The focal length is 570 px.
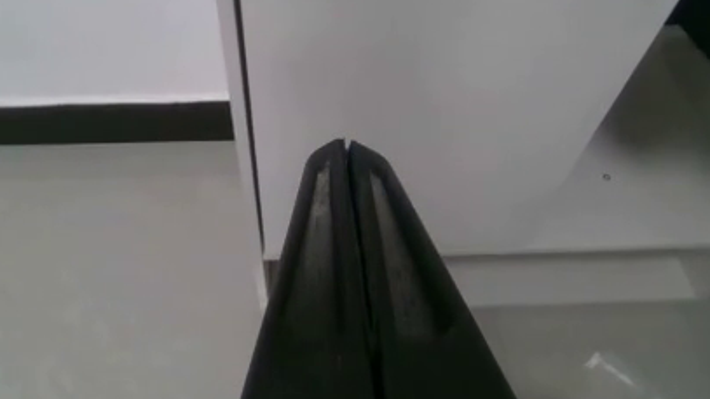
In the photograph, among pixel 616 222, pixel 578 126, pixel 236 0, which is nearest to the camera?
pixel 236 0

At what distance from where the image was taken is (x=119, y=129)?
2.001 feet

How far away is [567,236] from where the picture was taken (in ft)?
1.58

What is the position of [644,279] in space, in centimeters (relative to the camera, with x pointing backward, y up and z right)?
(-59.7, -7.9, 28.6)

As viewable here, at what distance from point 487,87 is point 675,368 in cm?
40.0

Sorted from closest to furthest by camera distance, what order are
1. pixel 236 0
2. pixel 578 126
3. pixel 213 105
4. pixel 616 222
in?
pixel 236 0
pixel 578 126
pixel 616 222
pixel 213 105

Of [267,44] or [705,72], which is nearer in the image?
[267,44]

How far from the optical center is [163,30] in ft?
1.72

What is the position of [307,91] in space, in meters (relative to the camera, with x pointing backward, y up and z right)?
(-0.309, 0.059, -0.026)

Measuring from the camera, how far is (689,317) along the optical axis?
59.7cm

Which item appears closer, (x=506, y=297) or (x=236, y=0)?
(x=236, y=0)

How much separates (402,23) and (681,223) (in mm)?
343

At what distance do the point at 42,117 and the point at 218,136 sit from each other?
189mm

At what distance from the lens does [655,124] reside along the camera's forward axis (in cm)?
54.4

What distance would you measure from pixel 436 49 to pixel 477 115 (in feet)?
0.20

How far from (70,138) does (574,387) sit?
1.883 ft

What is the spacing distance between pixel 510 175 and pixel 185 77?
13.66 inches

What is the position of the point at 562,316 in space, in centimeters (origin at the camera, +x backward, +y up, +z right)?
(-58.7, -11.5, 20.3)

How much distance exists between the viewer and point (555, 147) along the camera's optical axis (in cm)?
37.5

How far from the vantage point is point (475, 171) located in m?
0.39

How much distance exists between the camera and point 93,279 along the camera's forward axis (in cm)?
55.0

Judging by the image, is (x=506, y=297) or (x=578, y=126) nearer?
(x=578, y=126)

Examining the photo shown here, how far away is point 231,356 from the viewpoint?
0.53 meters
